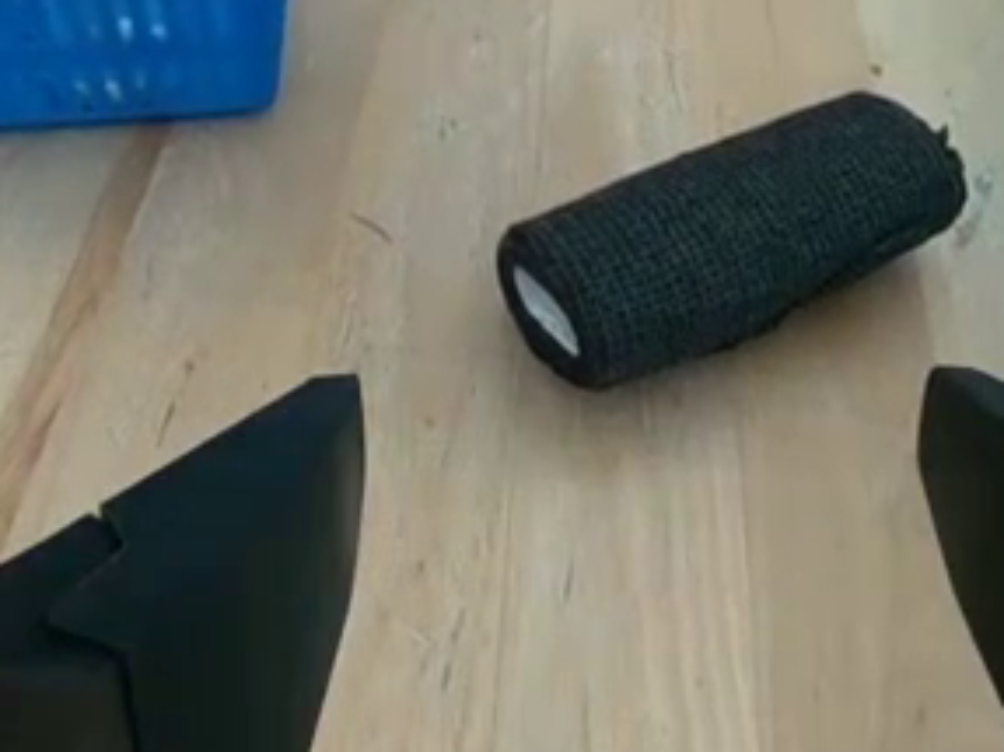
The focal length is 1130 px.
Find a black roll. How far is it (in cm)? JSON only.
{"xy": [736, 236], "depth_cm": 23.5}
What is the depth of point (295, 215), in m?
0.271
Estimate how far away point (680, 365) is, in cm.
25.0
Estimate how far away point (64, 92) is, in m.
0.269
